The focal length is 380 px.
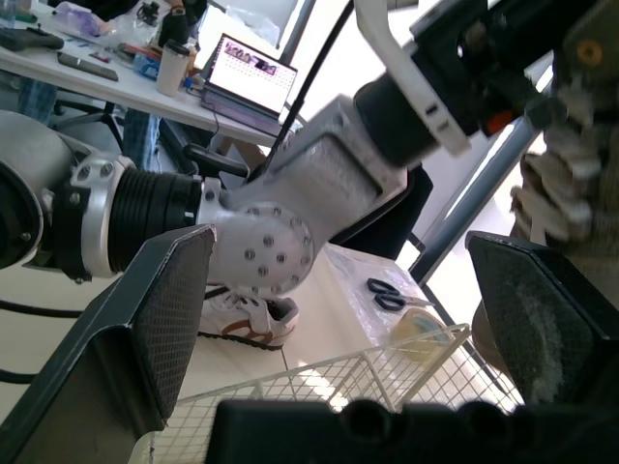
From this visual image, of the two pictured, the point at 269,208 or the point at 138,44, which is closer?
the point at 269,208

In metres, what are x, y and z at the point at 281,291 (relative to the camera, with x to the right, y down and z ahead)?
(-0.017, 0.036, 0.221)

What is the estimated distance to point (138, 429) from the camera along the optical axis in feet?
0.223

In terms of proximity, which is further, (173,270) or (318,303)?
(318,303)

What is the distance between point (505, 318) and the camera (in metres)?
0.084

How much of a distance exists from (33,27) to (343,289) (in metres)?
1.117

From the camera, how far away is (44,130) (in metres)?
0.196

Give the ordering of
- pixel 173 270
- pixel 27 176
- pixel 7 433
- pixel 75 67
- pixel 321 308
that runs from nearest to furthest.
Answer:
pixel 7 433 → pixel 173 270 → pixel 27 176 → pixel 321 308 → pixel 75 67

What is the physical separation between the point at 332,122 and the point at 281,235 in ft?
0.214

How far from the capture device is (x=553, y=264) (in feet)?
0.237

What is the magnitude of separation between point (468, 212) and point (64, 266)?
98.1cm

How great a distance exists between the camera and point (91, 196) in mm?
190

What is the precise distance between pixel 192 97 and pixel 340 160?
1187 millimetres

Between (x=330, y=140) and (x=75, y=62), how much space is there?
109.2cm

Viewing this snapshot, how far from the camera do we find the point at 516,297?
0.258 ft

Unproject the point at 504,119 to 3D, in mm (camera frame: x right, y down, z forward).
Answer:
(86, -49, 167)

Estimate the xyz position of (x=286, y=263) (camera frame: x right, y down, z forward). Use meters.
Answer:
(-0.013, 0.019, 0.212)

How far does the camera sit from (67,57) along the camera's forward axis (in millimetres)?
981

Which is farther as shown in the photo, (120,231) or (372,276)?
(372,276)

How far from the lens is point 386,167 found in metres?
0.195

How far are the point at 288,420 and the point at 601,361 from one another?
51 millimetres

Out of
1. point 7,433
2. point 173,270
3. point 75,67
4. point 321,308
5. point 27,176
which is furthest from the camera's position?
point 75,67

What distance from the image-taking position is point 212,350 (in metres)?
0.444
